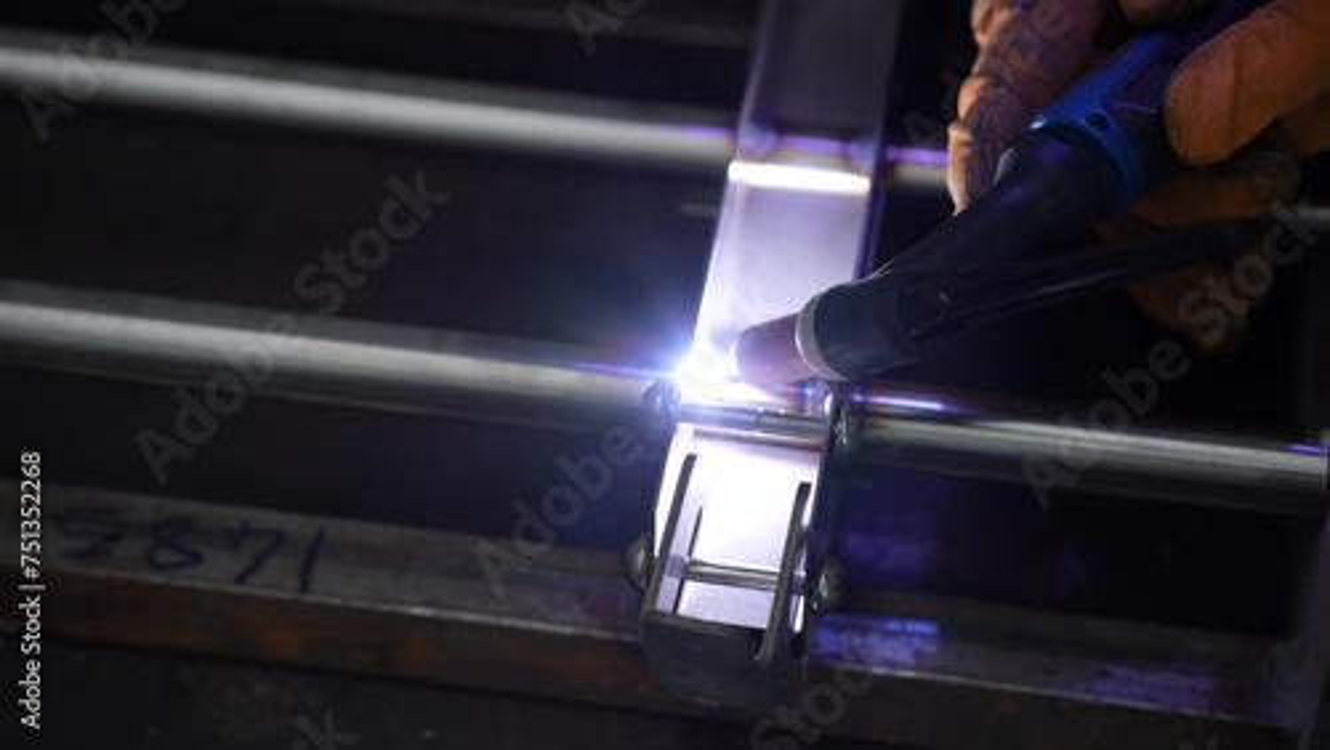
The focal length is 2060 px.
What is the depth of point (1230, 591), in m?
0.680
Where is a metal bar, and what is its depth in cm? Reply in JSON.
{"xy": [730, 575], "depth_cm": 59.8}
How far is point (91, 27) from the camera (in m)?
0.802
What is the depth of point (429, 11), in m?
0.792
